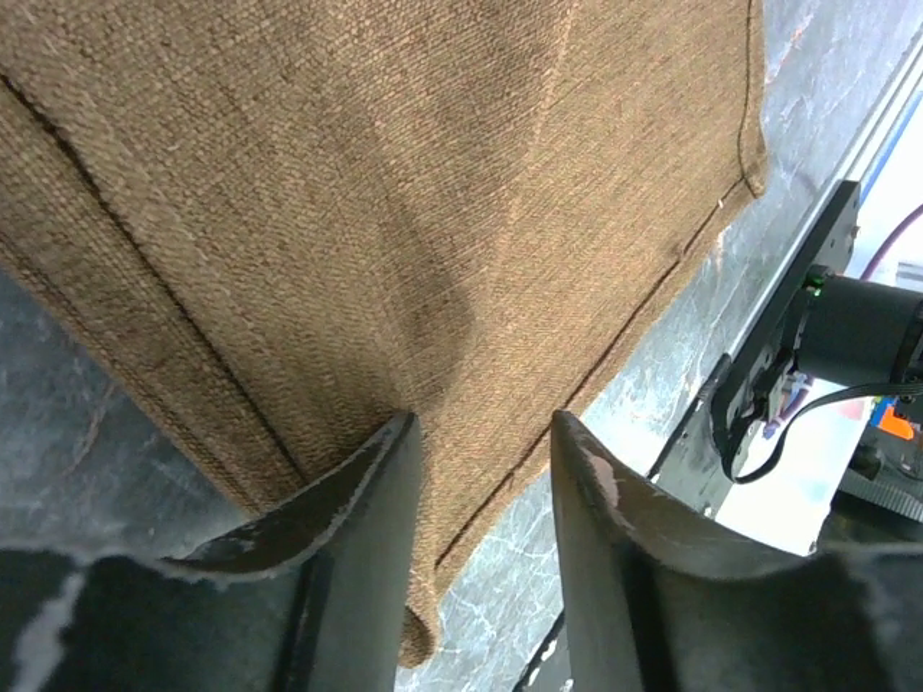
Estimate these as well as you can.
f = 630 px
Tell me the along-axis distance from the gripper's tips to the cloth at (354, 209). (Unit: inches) 0.6
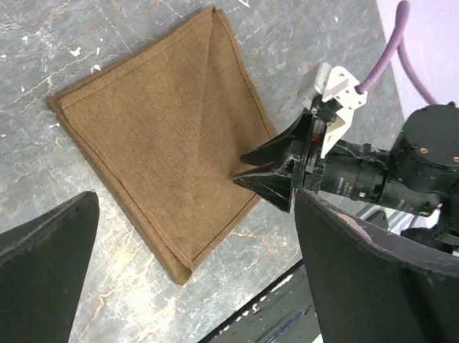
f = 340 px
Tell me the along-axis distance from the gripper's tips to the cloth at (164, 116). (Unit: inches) 7.9
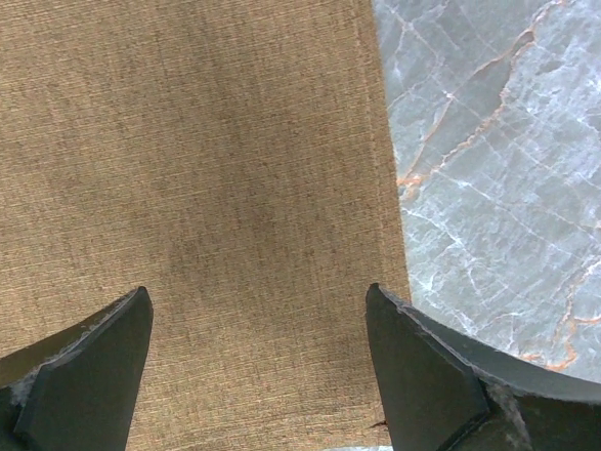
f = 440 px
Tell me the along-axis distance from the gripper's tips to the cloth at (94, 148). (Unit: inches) 2.1
